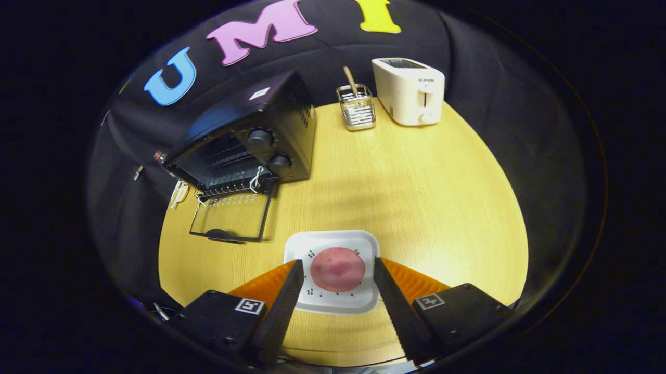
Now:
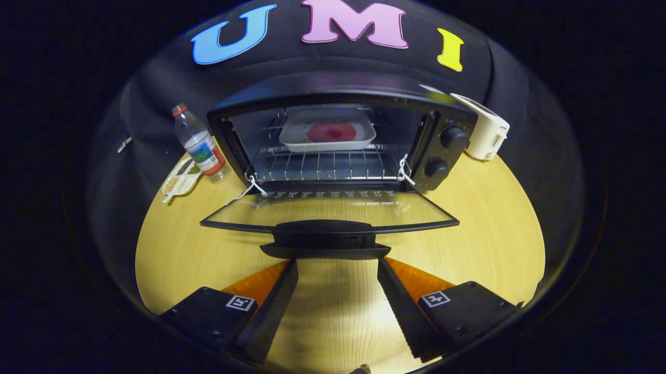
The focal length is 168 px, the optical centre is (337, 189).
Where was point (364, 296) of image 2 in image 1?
[245, 262]
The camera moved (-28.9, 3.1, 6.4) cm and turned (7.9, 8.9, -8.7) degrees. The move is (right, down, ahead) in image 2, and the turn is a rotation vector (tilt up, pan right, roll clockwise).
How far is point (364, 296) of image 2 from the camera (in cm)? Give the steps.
Same point in image 1: (245, 262)
Lens distortion: too large to triangulate
Estimated depth ≈ 15.4 cm
